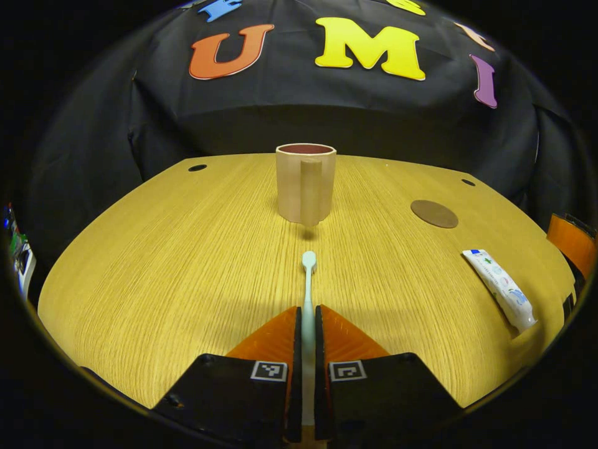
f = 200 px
Judging by eye, the spot at <362, 246> is 20.9 cm from the camera.
Relative to the camera, the round brown coaster located at <434, 214> sits at a depth of 26.7 cm.
The spot at <380, 300> appears at a camera distance of 14.9 cm.
Depth comparison of the pale toothbrush located at <308, 280> and the spot at <293, 88>: the farther is the spot at <293, 88>.
